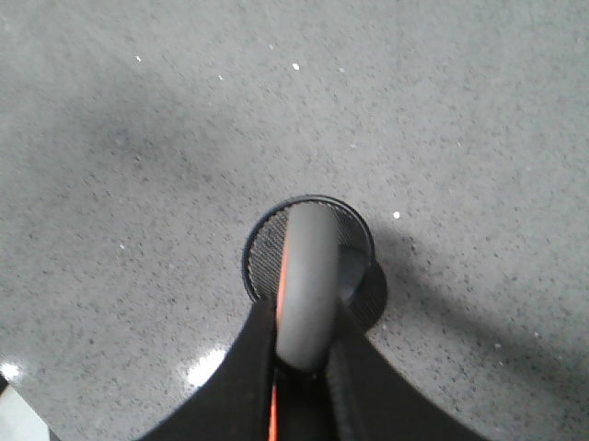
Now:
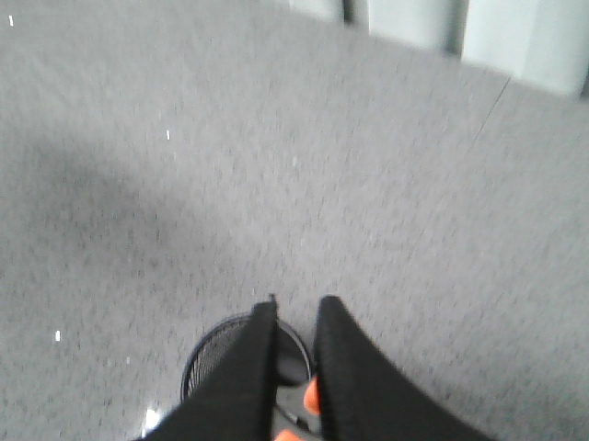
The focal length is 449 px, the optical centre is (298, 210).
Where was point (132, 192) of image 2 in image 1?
[183, 115]
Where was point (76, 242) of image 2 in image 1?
[133, 164]
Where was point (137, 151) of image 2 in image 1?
[185, 77]
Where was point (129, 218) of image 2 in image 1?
[181, 138]
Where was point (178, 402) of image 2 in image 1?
[237, 299]
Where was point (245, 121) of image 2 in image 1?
[289, 37]
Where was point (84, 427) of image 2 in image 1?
[150, 325]
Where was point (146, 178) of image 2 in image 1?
[195, 101]
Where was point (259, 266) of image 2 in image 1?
[311, 172]
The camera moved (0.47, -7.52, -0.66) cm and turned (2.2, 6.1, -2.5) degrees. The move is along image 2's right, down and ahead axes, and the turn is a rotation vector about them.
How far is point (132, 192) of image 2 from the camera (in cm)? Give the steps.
Same point in image 1: (183, 115)
Lens distortion: small
Corrected for the turn = (183, 115) rotated by (-2.2, -6.1, 2.5) degrees = (136, 124)
Parallax in y = 124 − 192 = -68 px
Pixels from centre = 124 − 210 = -86 px
Depth = (focal length × move down − pixels from centre × move ahead) ÷ parallax = (449 × (-7.52) − (-86) × (-0.66)) ÷ (-68) = (-3376.48 − 56.76) ÷ (-68) = -3433.24 ÷ (-68) = 50.5 cm
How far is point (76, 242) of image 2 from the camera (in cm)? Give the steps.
Same point in image 1: (133, 164)
Lens distortion: small
Corrected for the turn = (133, 164) rotated by (-2.2, -6.1, 2.5) degrees = (79, 171)
Parallax in y = 171 − 242 = -71 px
Pixels from centre = 171 − 210 = -39 px
Depth = (focal length × move down − pixels from centre × move ahead) ÷ parallax = (449 × (-7.52) − (-39) × (-0.66)) ÷ (-71) = (-3376.48 − 25.74) ÷ (-71) = -3402.22 ÷ (-71) = 47.9 cm
